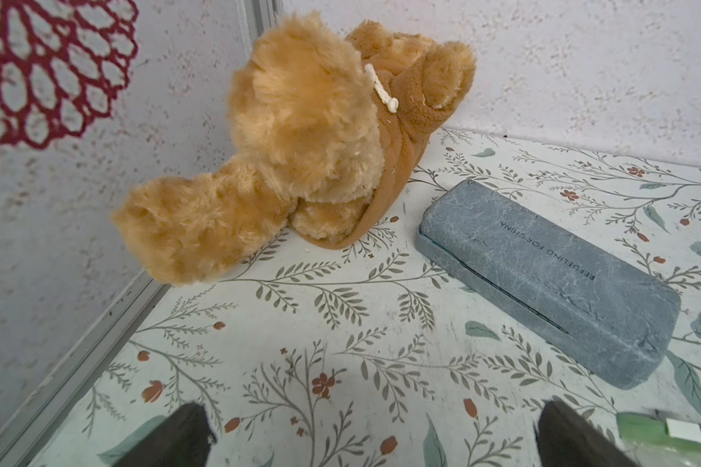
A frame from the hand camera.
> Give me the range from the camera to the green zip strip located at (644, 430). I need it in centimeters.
19.0
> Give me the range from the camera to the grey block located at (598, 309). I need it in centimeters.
20.7
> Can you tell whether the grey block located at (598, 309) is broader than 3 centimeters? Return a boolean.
True
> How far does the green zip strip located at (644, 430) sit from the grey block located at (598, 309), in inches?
2.4
